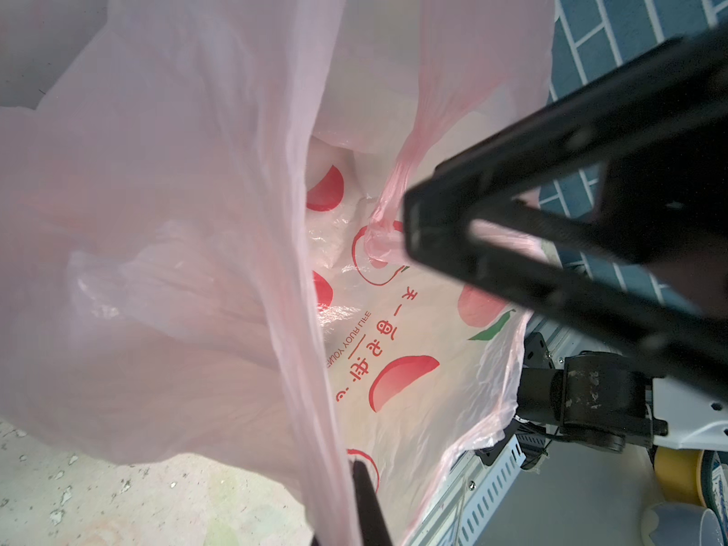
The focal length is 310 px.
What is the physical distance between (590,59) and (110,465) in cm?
71.2

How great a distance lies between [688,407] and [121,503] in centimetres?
45.1

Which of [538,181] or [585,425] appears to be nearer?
[538,181]

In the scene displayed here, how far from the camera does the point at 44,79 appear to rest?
0.21m

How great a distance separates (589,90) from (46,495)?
12.38 inches

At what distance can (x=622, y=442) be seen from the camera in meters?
0.29

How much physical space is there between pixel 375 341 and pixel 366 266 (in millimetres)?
73

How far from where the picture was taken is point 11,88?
200 mm

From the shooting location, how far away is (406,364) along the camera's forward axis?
236mm

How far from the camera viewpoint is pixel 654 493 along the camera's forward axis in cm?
60.3

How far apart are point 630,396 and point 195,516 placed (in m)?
0.39

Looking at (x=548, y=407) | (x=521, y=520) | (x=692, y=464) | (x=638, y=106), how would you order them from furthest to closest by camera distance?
(x=692, y=464), (x=521, y=520), (x=548, y=407), (x=638, y=106)

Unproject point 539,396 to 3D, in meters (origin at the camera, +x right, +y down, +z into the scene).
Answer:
(0.206, 0.138, 0.363)

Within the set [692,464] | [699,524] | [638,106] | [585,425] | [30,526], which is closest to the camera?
[638,106]

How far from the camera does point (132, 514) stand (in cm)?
19.7

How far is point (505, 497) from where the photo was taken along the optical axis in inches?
15.27

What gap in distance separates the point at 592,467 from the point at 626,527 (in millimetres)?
143

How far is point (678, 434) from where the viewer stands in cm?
26.5

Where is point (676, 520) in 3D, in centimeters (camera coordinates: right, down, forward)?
(51.6, 38.3, 50.7)

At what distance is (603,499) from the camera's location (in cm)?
50.5

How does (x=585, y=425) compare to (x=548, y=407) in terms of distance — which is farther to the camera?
(x=548, y=407)

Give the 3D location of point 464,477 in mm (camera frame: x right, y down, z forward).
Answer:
(119, 229, 358)

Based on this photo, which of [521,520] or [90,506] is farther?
[521,520]
